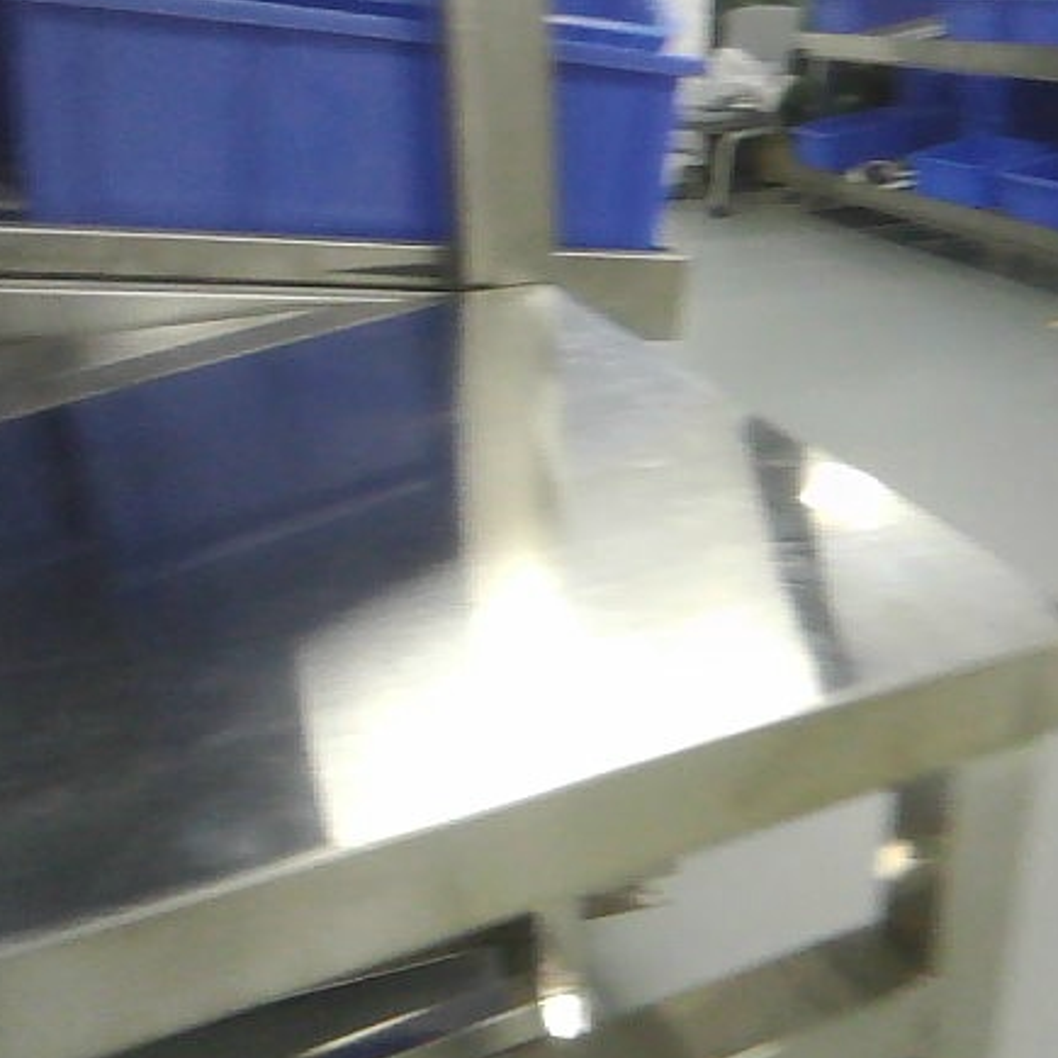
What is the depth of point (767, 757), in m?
0.328
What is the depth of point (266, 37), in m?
0.788
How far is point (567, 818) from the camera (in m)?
0.306
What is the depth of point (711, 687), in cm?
35.8
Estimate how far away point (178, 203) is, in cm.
80.5
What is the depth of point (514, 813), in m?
0.303
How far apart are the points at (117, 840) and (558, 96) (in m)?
0.620
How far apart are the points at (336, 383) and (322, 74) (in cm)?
21.2
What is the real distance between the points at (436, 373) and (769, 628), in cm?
58.0
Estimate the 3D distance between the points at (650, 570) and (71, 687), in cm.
19.0
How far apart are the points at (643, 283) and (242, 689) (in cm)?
61.2
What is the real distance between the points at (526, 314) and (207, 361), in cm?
21.6
